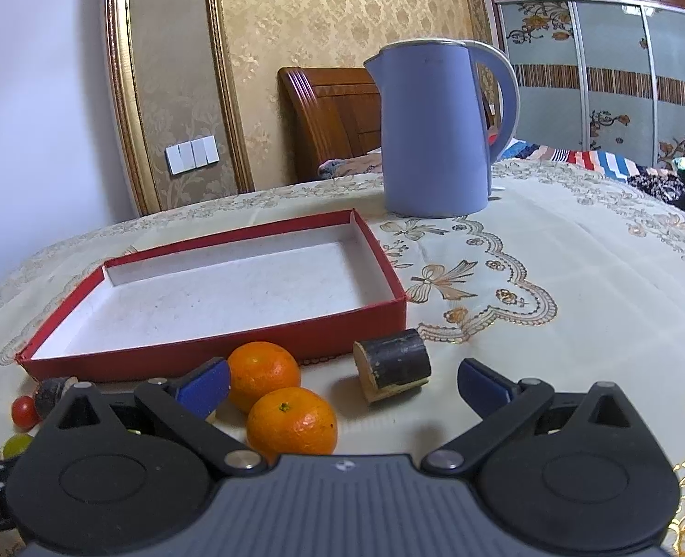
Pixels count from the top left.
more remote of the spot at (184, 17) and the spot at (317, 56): the spot at (317, 56)
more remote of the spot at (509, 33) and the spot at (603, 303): the spot at (509, 33)
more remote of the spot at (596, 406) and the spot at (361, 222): the spot at (361, 222)
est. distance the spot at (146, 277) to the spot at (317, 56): 1.301 meters
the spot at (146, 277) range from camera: 0.364 meters
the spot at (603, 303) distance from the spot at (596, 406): 0.205 meters
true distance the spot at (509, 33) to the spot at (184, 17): 3.184 meters
